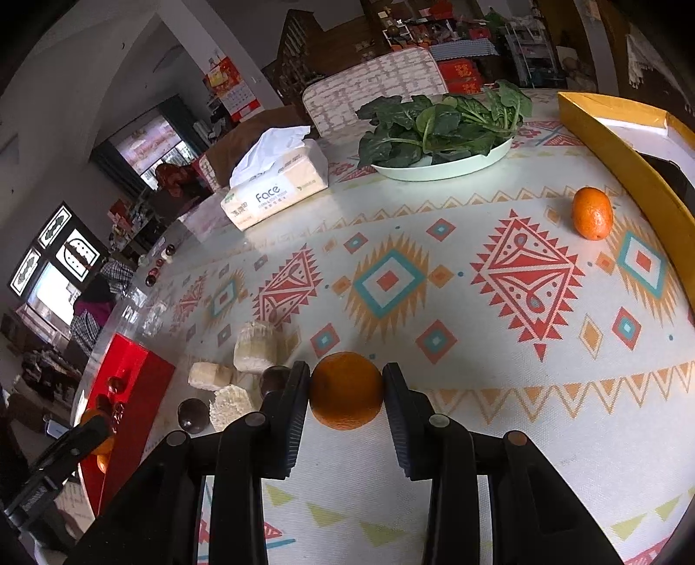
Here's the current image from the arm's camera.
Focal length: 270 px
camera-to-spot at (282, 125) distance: 69.4 cm
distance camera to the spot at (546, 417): 8.3 cm
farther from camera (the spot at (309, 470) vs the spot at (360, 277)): the spot at (360, 277)
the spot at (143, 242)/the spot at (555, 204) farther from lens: the spot at (143, 242)
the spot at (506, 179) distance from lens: 17.8 cm
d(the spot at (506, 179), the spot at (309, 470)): 25.4 cm
